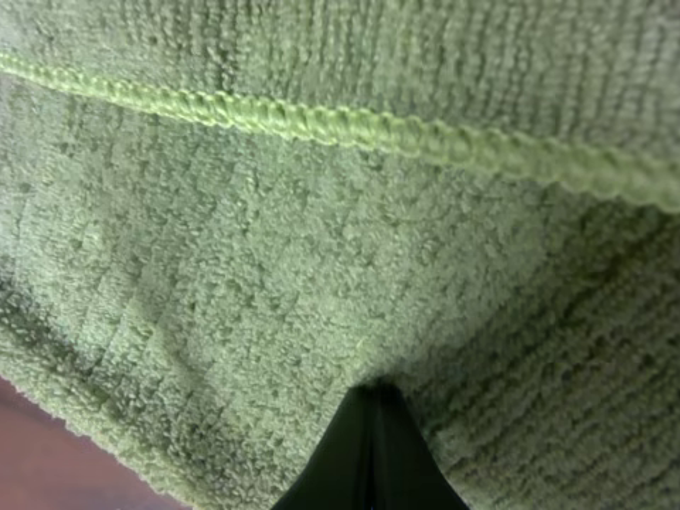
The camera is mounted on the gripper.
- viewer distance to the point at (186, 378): 10.5 centimetres
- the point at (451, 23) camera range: 6.6 centimetres
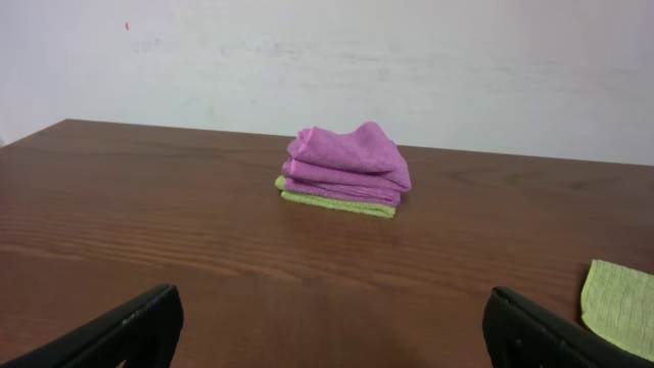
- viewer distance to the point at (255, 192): 44.7 centimetres
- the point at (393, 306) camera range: 29.4 centimetres
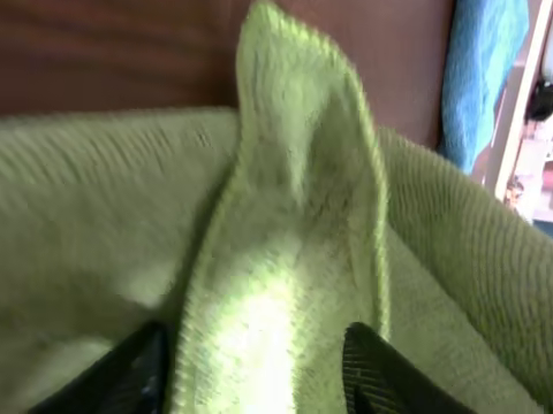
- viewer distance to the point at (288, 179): 10.6 centimetres
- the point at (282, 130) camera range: 10.1 centimetres
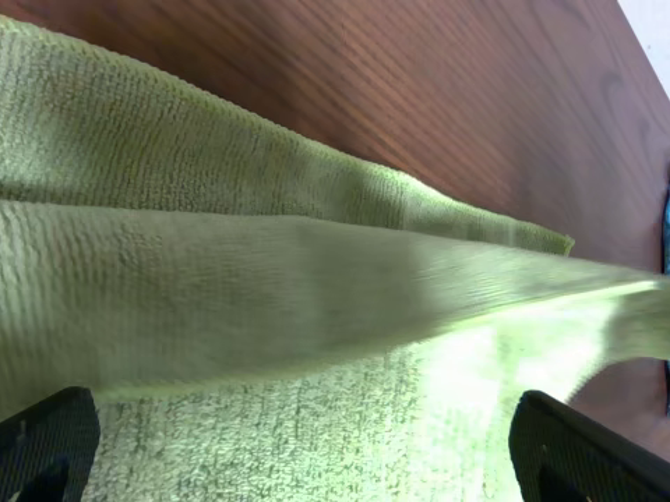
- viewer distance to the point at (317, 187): 16.8 centimetres
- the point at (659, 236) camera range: 46.8 centimetres
